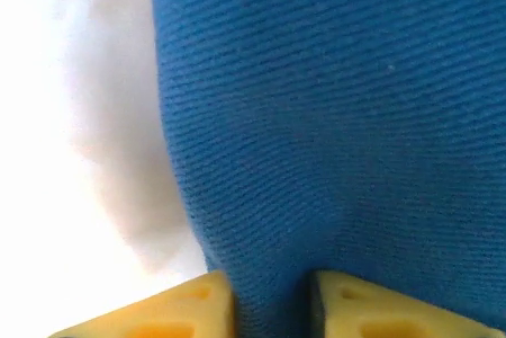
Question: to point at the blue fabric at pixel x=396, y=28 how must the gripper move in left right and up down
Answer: right: 0.018 m, then up: 0.056 m

